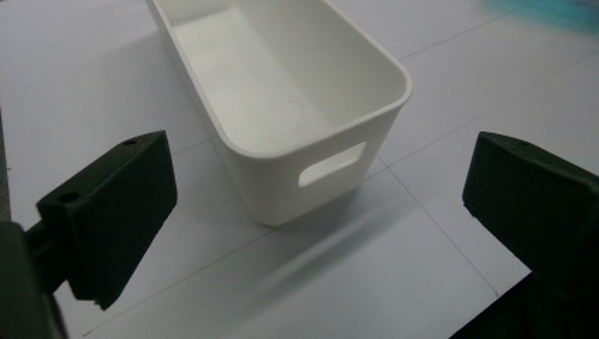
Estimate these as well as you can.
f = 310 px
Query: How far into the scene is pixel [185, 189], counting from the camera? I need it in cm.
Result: 22.2 centimeters.
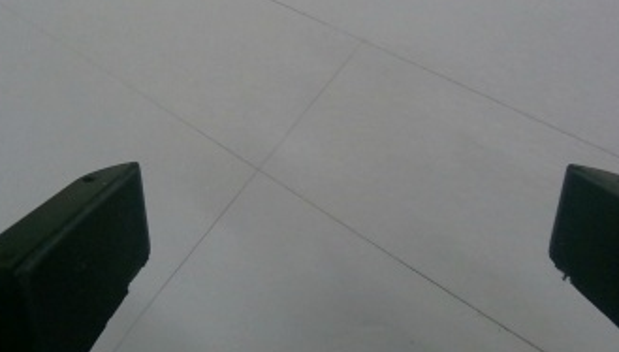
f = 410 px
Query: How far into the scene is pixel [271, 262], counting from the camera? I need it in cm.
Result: 17.9 centimeters.
